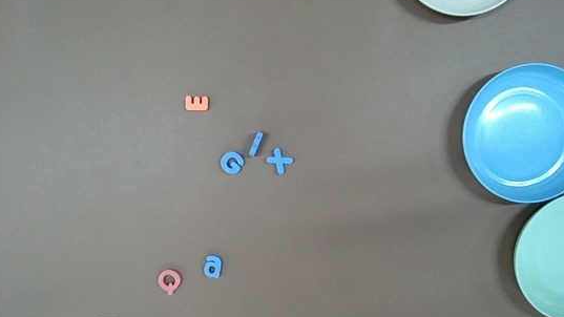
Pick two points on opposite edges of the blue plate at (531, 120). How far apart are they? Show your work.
True span: about 19.6 cm
Edges: (530, 64), (530, 202)
Apparent span = 202 - 64 = 138 px
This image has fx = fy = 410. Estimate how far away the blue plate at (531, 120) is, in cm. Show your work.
Distance from the camera = focal length * true span / apparent span = 410 * 19.6 / 138 = 58.2 cm
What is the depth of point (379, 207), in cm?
60.9
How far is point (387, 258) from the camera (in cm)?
61.7
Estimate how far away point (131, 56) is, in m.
0.58
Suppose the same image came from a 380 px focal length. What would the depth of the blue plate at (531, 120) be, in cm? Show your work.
Distance from the camera = focal length * true span / apparent span = 380 * 19.6 / 138 = 54.0 cm
